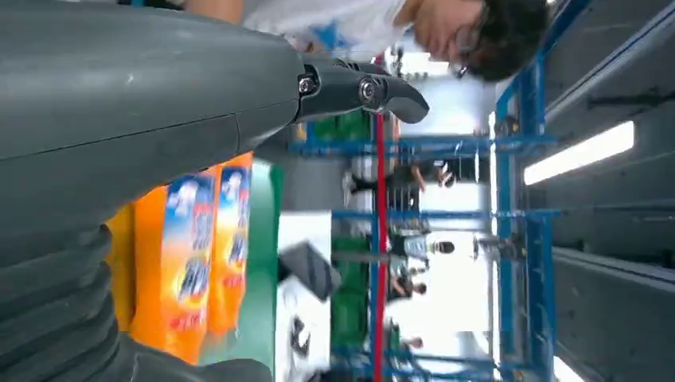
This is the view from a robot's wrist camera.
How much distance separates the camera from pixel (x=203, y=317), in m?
About 0.411 metres.
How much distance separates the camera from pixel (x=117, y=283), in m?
About 0.366 metres.
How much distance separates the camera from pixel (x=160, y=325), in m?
About 0.369 metres.
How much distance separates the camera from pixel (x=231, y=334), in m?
About 0.504 metres.
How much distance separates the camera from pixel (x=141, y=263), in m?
About 0.370 metres.
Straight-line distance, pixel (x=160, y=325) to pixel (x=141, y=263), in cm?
About 7.0 centimetres.
